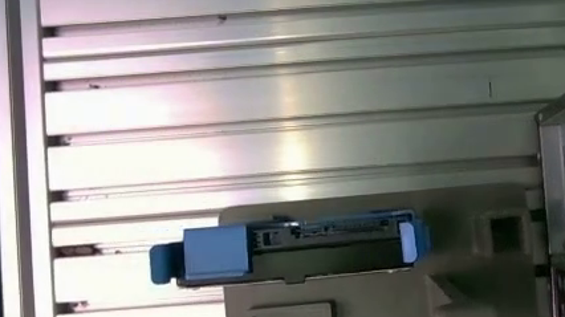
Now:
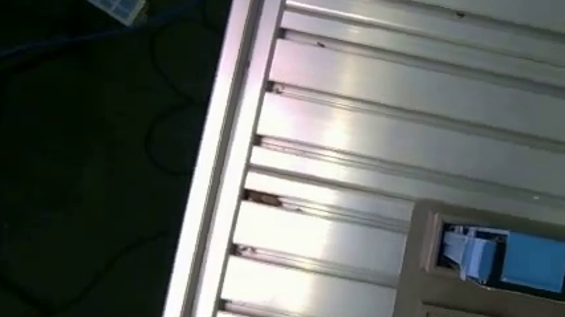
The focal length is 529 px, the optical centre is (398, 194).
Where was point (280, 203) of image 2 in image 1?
[96, 250]
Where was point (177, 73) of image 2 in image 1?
hidden
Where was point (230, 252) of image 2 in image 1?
[57, 312]
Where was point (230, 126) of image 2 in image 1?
[24, 193]
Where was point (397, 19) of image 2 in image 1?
[162, 40]
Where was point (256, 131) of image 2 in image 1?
[50, 188]
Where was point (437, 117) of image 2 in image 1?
[224, 124]
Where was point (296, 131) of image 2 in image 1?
[91, 177]
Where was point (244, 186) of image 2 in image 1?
[53, 244]
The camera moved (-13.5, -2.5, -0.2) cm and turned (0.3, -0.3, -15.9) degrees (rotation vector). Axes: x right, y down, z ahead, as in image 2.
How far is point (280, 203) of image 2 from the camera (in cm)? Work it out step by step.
In image 1: (96, 250)
Lens distortion: small
Corrected for the turn = (96, 250) rotated by (-0.3, 0.3, 15.9) degrees = (95, 168)
Disparity in x = 95 − 280 = -185 px
Pixels from centre = 95 − 398 = -303 px
Depth = (focal length × move right − pixels from centre × move ahead) ÷ disparity = (529 × (-13.5) − (-303) × (-0.2)) ÷ (-185) = (-7141.5 − 60.6) ÷ (-185) = -7202.1 ÷ (-185) = 38.9 cm
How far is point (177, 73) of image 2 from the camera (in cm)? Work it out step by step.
In image 1: hidden, so can't triangulate
Depth ≈ 120.6 cm
